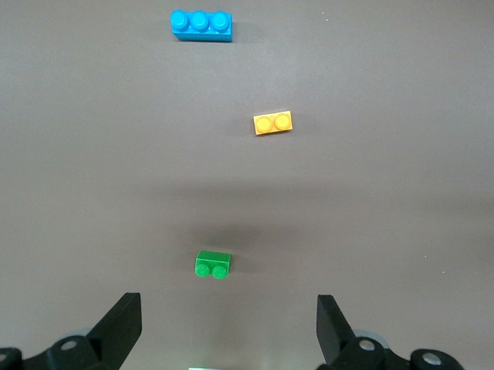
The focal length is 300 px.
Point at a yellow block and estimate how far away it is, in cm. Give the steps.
Pixel: (273, 122)
Endpoints: (255, 125), (291, 120)
Size in pixels = sqrt((291 - 255)^2 + (125 - 120)^2) = 36 px
True size: about 6.1 cm
Depth = focal length * true size / size in pixels = 300 * 6.1 / 36 = 50.8 cm
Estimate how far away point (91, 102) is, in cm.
51.5
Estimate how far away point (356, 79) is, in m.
0.506
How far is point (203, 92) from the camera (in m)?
0.512
